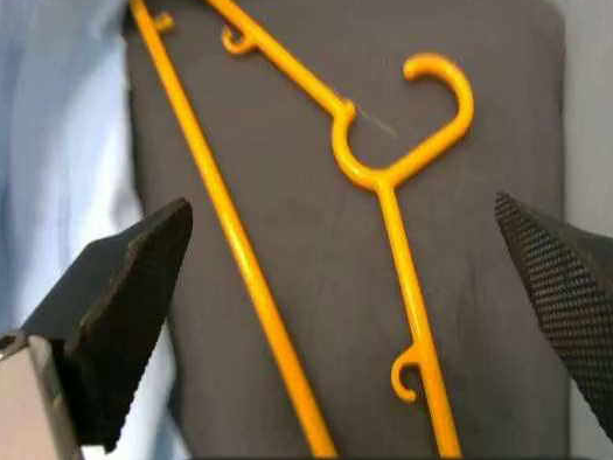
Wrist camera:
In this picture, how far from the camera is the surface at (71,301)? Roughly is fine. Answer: Around 8cm.
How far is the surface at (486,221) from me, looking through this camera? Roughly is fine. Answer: Around 27cm.
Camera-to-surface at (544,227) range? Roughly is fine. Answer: Around 10cm.
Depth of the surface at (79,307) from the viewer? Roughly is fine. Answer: Around 8cm.
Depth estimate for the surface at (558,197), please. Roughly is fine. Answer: Around 29cm.
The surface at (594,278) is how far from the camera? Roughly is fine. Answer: Around 8cm.
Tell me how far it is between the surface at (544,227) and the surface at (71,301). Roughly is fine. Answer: Around 11cm.
